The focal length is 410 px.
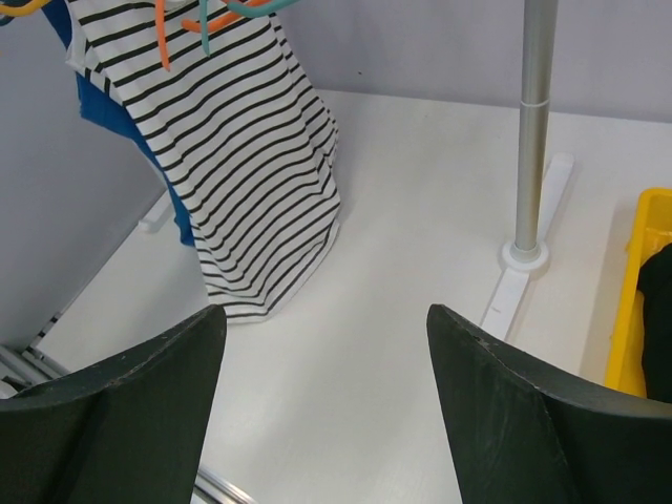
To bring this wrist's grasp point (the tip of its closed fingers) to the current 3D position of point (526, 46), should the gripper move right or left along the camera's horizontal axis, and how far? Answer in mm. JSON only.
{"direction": "right", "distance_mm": 150}

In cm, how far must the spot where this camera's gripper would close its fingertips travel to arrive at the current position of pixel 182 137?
36.3

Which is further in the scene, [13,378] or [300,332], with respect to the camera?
[13,378]

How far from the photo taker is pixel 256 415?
52.3 cm

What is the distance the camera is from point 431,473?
438 millimetres

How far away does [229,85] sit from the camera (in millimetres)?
469

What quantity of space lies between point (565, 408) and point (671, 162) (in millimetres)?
684

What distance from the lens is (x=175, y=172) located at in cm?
44.2

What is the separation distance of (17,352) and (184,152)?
0.554m

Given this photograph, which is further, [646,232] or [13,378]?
[13,378]

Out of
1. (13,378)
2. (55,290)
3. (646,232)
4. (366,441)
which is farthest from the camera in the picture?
(55,290)

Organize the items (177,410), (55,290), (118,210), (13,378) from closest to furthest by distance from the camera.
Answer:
(177,410) → (13,378) → (55,290) → (118,210)

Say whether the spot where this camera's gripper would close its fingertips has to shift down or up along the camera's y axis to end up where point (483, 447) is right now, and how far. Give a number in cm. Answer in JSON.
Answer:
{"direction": "down", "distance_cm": 2.5}

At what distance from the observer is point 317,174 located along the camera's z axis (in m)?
0.599

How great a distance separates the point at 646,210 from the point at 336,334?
40.4 centimetres

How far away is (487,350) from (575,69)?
68.5cm

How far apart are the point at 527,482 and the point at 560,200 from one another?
576mm

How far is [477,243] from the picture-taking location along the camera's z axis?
58.0 centimetres

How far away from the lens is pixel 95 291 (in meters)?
0.728

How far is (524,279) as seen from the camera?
51.1 centimetres

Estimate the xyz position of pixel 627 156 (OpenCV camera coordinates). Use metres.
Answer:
(0.425, -0.144, 0.593)

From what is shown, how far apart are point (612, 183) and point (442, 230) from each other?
24.5 cm

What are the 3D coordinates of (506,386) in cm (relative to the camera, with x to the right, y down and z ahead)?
(3.5, 2.7, 8.3)

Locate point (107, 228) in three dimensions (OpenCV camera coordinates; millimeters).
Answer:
(-450, -53, 805)

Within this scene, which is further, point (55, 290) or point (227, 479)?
point (55, 290)

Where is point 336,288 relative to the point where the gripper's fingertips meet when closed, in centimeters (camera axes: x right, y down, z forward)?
(0.5, 2.7, 45.1)

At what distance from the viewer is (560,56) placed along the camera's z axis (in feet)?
2.007
